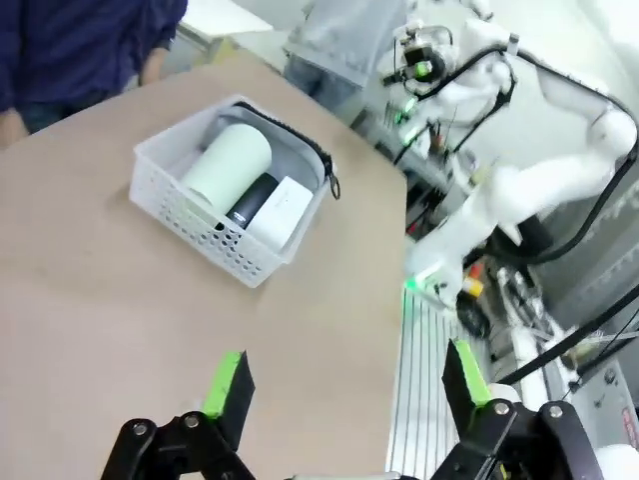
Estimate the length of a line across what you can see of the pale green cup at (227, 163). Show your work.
Actual size ≈ 7.5 cm
Endpoints: (207, 146), (251, 183)
Size in pixels = √((251 - 207)² + (183 - 146)²) = 57 px
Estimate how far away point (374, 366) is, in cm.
47.3
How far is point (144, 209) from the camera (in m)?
0.400
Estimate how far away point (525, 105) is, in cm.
280.7
